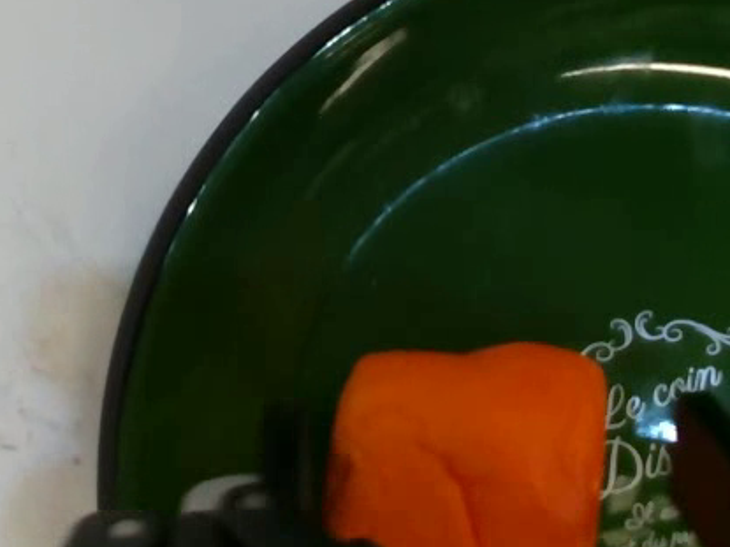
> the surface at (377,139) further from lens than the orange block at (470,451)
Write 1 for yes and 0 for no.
1
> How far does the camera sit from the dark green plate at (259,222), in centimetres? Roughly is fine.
About 22 cm.
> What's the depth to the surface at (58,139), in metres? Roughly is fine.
About 0.25 m.
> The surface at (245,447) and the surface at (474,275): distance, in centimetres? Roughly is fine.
About 6 cm.
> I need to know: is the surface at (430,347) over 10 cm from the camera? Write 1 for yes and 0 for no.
1
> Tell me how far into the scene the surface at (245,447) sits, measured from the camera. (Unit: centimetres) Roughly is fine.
About 23 cm.
